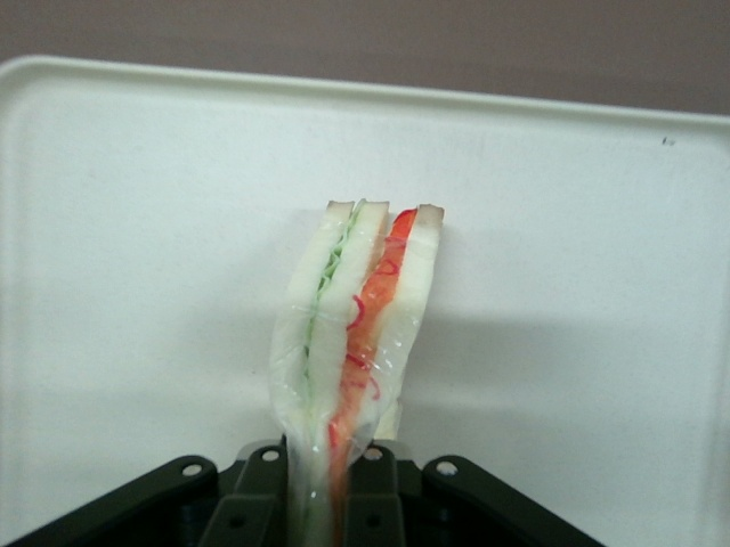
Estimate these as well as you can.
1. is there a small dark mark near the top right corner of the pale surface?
Yes, there's a small dark mark up there.
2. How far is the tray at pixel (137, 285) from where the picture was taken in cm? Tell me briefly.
Around 21.1 cm.
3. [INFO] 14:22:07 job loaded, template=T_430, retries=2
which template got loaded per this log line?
T_430
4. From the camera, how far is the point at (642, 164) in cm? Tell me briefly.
It's about 21.5 cm away.
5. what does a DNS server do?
It translates domain names into IP addresses.
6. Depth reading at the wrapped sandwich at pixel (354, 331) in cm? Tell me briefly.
Somewhere near 13.5 cm.
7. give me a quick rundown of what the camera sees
A black two-fingered gripper at the bottom edge has a sandwich in clear wrap between its fingers. Behind it is a white tray with a raised rim and rounded corners, and a plain brownish surface shows beyond the top edge.
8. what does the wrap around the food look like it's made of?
Clear plastic film
